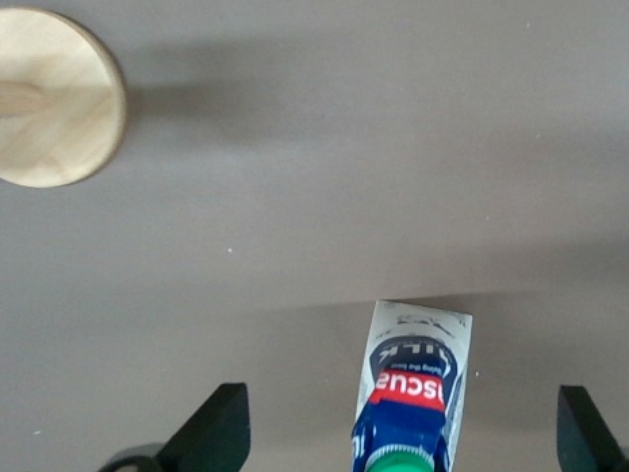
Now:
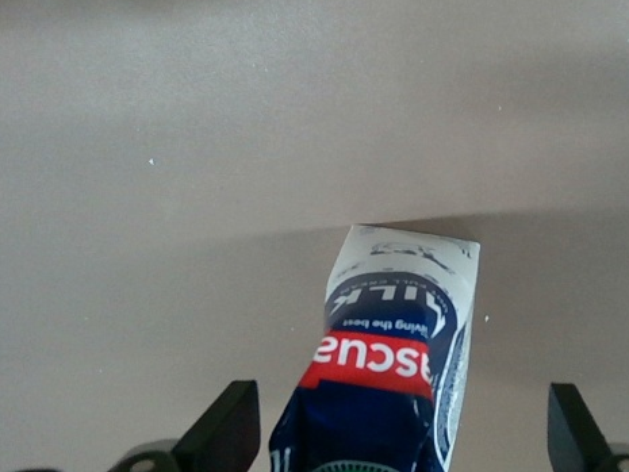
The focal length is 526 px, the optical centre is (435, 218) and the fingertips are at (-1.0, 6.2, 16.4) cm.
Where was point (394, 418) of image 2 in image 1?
[422, 422]
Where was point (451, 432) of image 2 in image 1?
[450, 454]
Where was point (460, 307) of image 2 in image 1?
[459, 361]
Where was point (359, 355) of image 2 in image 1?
[402, 384]
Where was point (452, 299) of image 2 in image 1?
[454, 355]
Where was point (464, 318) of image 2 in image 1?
[461, 369]
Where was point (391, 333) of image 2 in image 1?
[420, 372]
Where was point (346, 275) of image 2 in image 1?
[383, 337]
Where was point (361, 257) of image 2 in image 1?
[391, 325]
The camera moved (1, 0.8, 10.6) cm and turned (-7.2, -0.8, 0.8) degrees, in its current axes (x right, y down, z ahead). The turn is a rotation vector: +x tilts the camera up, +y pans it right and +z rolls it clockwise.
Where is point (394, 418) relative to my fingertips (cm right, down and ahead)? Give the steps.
In image 1: (422, 422)
Lens distortion: small
With the camera's turn undone = (422, 422) rotated by (7.2, 0.8, -0.8) degrees = (432, 349)
Disparity in y = 349 - 418 = -69 px
Pixels from centre = 349 - 218 = 131 px
Depth = (focal length * move down - pixels from centre * move ahead) / disparity = (526 * 0.8 - 131 * 10.6) / (-69) = (420.8 - 1388.6) / (-69) = -967.8 / (-69) = 14.0 cm
Right of the camera = (x - centre x) * depth / focal length = (394 - 435) * 14.0 / 526 = -1.1 cm
Down from the camera = (y - centre y) * depth / focal length = (418 - 218) * 14.0 / 526 = 5.3 cm
From the fingertips = (right, down, depth) - fingertips = (-1.1, 5.3, 14.0) - (-1.0, 6.2, 16.4) = (-0.1, -0.9, -2.4) cm
Would the fingertips close on that exact spot? maybe
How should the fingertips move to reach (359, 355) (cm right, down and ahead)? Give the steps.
In image 1: (402, 384)
Lens distortion: small
With the camera's turn undone = (402, 384) rotated by (7.2, 0.8, -0.8) degrees = (412, 314)
Disparity in x = 412 - 359 = 53 px
Pixels from centre = 412 - 435 = -23 px
Depth = (focal length * move right - pixels from centre * move ahead) / disparity = (526 * 1 - (-23) * 10.6) / 53 = (526 - (-243.8)) / 53 = 769.8 / 53 = 14.5 cm
Right of the camera = (x - centre x) * depth / focal length = (359 - 435) * 14.5 / 526 = -2.1 cm
Down from the camera = (y - centre y) * depth / focal length = (355 - 218) * 14.5 / 526 = 3.8 cm
From the fingertips = (right, down, depth) - fingertips = (-2.1, 3.8, 14.5) - (-1.0, 6.2, 16.4) = (-1.1, -2.4, -1.9) cm
Would the fingertips close on that exact spot? no
